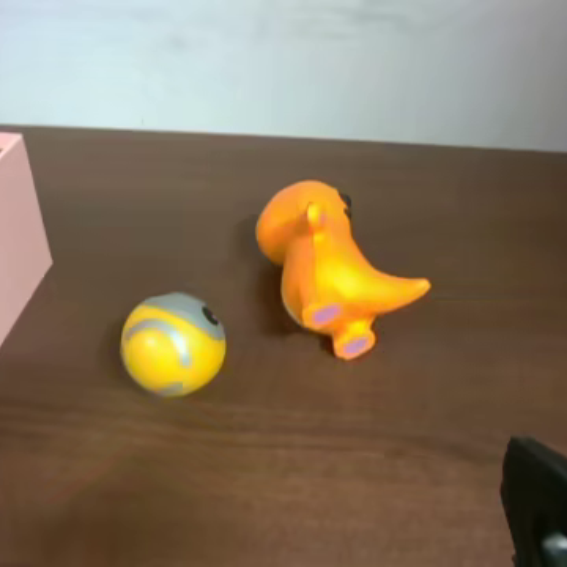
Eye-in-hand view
1. From the camera's view, which of the two is not the rightmost: the yellow ball located at x=172, y=333 or the orange dinosaur located at x=336, y=290?
The yellow ball
2. Suppose a toss meant for the orange dinosaur located at x=336, y=290 hit the yellow ball located at x=172, y=333 instead. Did it go wide to the right or left of the target, as seen by the camera?
Left
